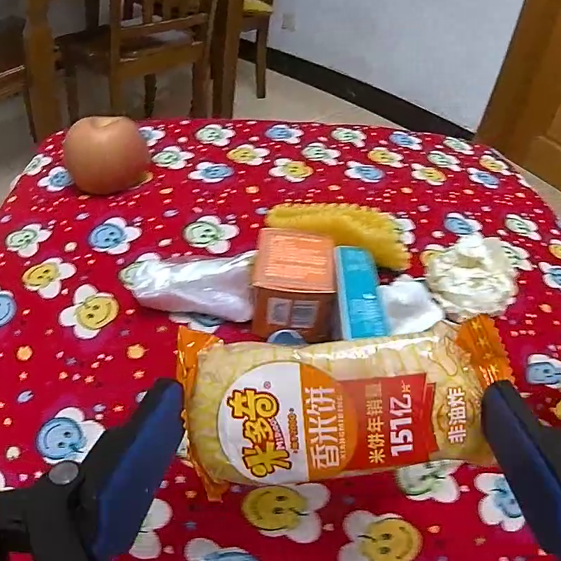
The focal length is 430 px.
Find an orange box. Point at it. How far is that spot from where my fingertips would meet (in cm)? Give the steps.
Where the fingertips would meet: pixel (337, 380), depth ≈ 13.1 cm
Orange box: pixel (294, 267), depth ≈ 23.3 cm
Ahead = object depth - fingertip depth = 23.3 - 13.1 = 10.2 cm
Right of the fingertips ≈ -2.4 cm
Down from the fingertips ≈ -3.5 cm
Straight-line distance = sqrt(ahead^2 + right^2 + down^2) = sqrt(10.2^2 + (-2.4)^2 + (-3.5)^2) = 11.0 cm
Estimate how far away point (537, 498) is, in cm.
7.4
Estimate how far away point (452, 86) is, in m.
1.684
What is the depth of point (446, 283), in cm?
26.0
